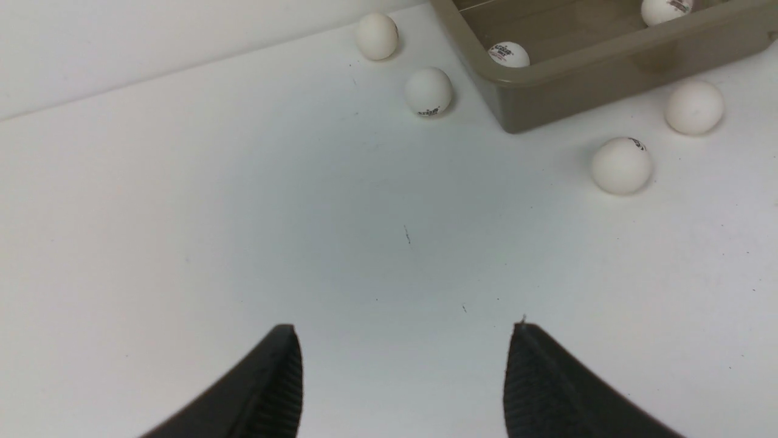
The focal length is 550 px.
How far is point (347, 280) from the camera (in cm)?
39.2
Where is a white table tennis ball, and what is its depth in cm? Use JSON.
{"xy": [622, 165], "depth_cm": 37.9}
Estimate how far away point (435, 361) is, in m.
0.353
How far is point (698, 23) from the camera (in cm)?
36.3
